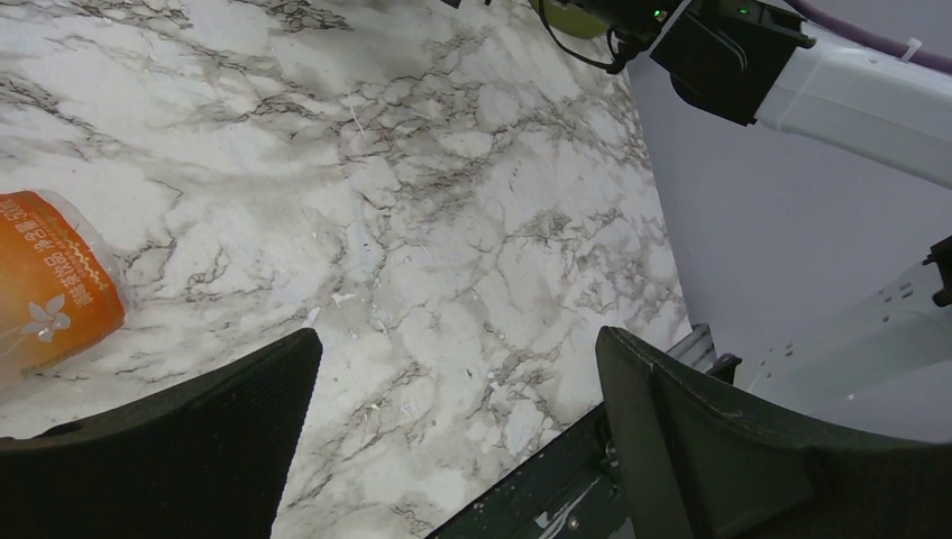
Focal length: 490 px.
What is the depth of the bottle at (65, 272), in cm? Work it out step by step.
Physical span ≈ 5.9 cm
Opposite edges: (65, 200), (65, 358)
Span in pixels = 358 - 200 = 158 px
Depth = focal length * physical span / span in pixels = 490 * 5.9 / 158 = 18.3 cm
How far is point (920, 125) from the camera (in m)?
0.288
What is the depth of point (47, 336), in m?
0.168
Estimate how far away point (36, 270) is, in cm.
16.3
